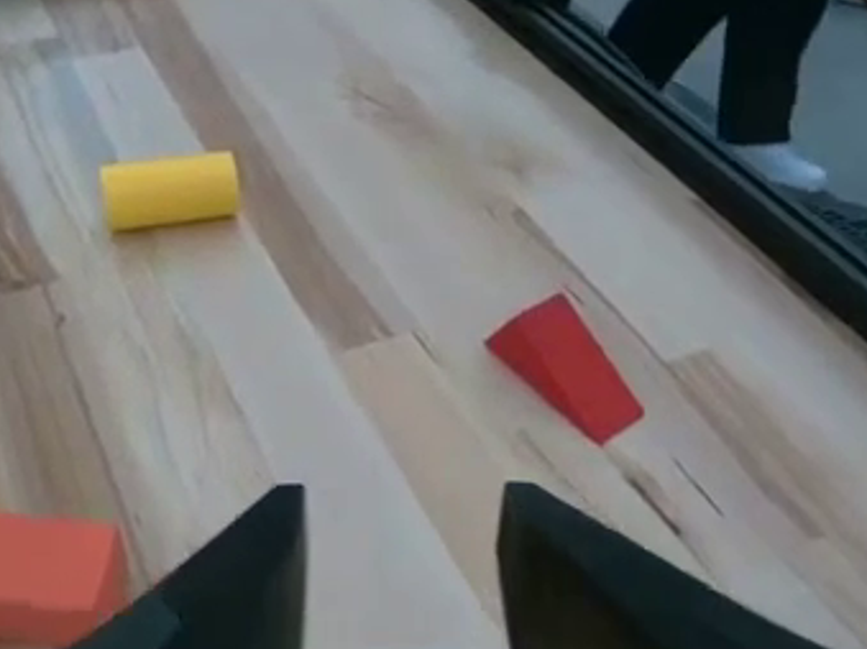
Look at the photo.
Q: To grasp the red block seen at 540,346, what opening width is needed? [millimetres] Leave out the unit.
A: 31
Q: Estimate the physical length of the yellow cylinder from the picture. [millimetres] Leave out the unit.
A: 61
Q: How wide must the gripper open to fit around the yellow cylinder? [millimetres] Leave out the unit.
A: 28
Q: What is the true length of the red block seen at 540,346, not its size in pixels? [millimetres] Leave out the unit.
A: 59
